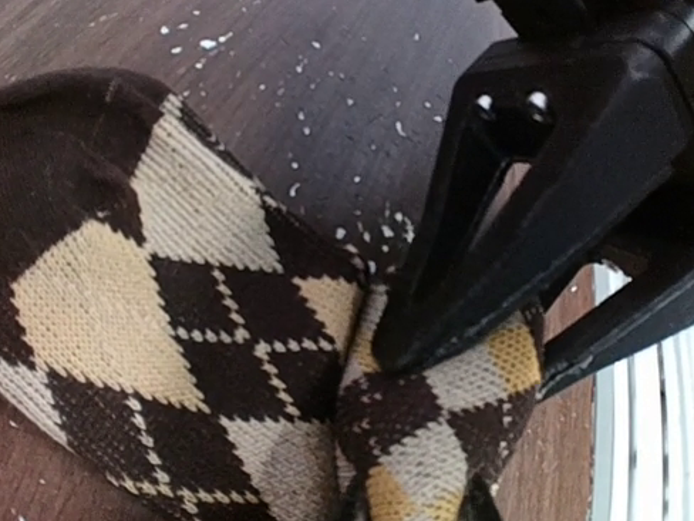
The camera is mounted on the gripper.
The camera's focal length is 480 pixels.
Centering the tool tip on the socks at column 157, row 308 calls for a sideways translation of 0.05 meters left.
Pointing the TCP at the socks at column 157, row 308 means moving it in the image up.
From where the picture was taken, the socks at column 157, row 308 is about 0.09 meters away.
